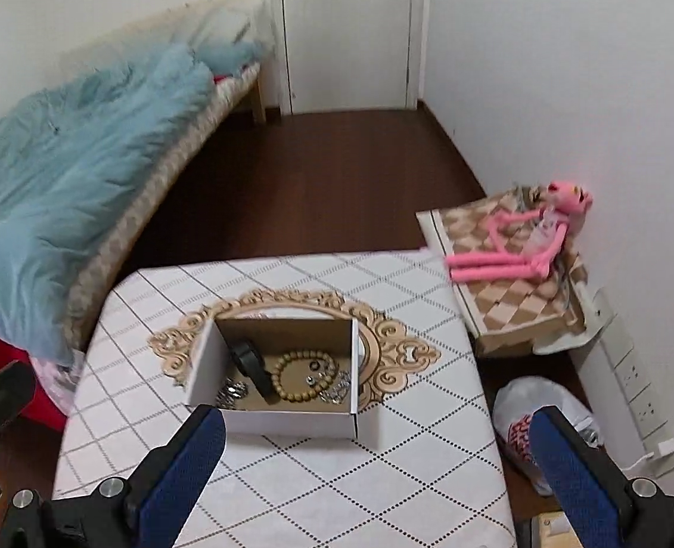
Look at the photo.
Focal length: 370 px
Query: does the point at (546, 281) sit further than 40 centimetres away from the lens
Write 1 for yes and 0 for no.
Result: 1
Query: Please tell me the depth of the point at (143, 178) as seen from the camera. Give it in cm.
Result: 84.4 centimetres
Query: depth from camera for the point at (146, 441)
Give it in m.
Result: 0.383 metres
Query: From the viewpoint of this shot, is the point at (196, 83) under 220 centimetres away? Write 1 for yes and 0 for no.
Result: 1
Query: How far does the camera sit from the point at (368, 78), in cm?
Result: 220.8 centimetres
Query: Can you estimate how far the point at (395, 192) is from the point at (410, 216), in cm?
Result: 18.6 centimetres
